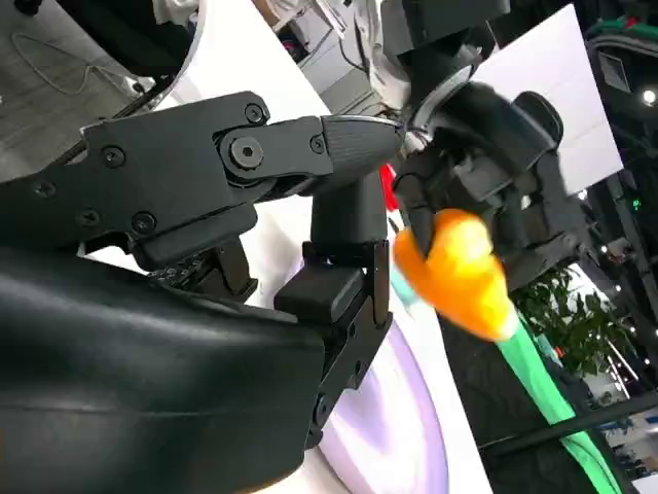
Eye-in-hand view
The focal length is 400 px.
Any idea how far the surface at (492, 127) is from the surface at (511, 126)? (in centimetres) Just the number. Answer: 0.9
Depth-wise, which is further back, the surface at (419, 196) or the surface at (492, 127)? Answer: surface at (419, 196)
Compute the depth of the surface at (511, 126) in camera coordinates. (in centimetres) Just the number. Answer: 21.5
